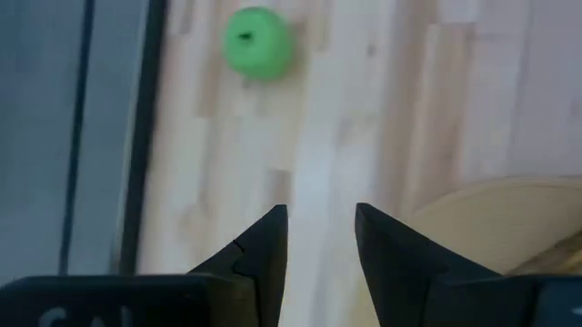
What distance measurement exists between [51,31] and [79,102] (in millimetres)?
549

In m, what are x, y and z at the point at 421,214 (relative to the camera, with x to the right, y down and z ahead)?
(0.135, 0.051, 0.311)

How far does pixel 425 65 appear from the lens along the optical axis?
0.32 meters

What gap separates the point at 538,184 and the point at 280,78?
296 millimetres

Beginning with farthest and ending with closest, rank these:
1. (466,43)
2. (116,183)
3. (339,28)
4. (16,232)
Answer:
(16,232)
(116,183)
(339,28)
(466,43)

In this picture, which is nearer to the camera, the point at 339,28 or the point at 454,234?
the point at 454,234

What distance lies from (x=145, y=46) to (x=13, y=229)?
7.571 feet

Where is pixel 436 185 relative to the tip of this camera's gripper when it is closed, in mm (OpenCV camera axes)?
(140, 1, 198)

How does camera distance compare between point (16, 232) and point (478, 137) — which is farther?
point (16, 232)

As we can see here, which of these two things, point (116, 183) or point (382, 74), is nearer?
point (382, 74)

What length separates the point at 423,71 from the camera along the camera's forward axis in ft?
1.03

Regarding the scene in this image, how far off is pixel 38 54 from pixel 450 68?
249.3 centimetres

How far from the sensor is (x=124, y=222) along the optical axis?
1.405ft

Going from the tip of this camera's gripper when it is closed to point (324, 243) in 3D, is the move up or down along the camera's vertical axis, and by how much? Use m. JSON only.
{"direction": "down", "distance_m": 0.072}

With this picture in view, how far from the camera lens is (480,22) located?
299 millimetres

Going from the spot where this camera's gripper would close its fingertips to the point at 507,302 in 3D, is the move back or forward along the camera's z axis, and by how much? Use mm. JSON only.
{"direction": "back", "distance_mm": 70}

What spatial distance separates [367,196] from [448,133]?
107 mm

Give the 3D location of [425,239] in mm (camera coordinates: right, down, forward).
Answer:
(34, 19, 75)

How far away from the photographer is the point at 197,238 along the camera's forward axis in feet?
1.32

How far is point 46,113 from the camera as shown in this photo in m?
1.85

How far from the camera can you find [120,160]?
0.45 meters

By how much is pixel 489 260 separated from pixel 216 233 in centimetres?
31.5

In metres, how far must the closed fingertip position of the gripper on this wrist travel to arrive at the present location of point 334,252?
0.25

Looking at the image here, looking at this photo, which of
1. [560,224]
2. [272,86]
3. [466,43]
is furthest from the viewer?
[272,86]

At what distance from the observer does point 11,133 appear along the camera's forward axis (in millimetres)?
1961

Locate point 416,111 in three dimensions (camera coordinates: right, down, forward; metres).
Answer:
(0.133, -0.060, 0.317)

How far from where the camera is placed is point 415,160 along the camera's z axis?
31.6cm
